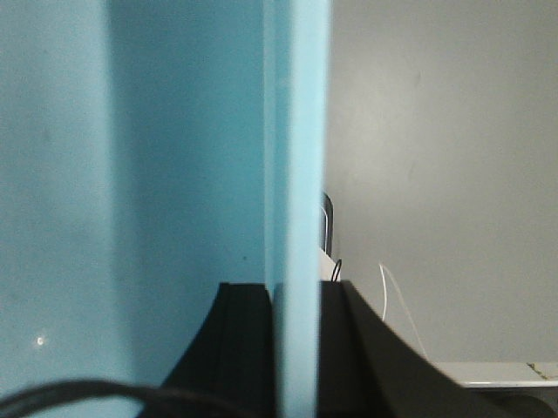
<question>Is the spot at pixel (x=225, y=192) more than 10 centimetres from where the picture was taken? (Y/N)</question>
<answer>Y.</answer>
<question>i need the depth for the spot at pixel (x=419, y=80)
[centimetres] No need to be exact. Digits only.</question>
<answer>113</answer>
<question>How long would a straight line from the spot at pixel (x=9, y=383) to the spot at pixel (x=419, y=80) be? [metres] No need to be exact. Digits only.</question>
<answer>1.12</answer>
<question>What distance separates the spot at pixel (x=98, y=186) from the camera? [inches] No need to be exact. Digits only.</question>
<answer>8</answer>
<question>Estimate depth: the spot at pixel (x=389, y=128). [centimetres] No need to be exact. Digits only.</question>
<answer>104</answer>
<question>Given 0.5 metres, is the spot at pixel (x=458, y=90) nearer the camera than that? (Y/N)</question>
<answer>N.</answer>
